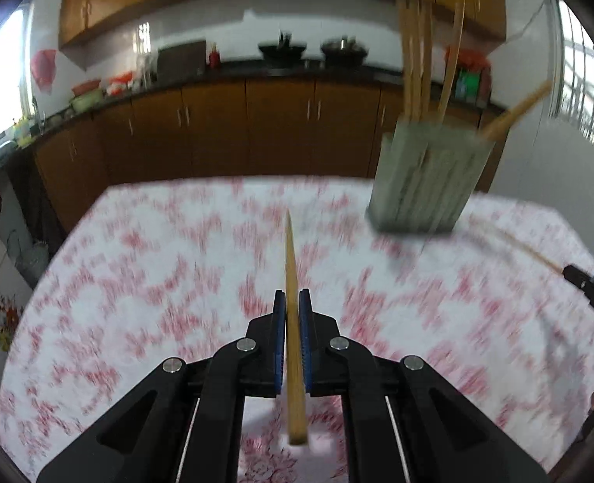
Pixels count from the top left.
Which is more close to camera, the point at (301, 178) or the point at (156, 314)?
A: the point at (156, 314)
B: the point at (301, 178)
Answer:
A: the point at (156, 314)
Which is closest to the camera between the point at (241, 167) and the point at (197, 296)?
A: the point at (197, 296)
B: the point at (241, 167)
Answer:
A: the point at (197, 296)
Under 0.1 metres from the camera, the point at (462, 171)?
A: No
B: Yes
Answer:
A: No
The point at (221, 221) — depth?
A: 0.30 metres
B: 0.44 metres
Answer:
A: 0.30 metres
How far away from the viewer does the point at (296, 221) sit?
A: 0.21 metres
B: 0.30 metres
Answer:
B: 0.30 metres
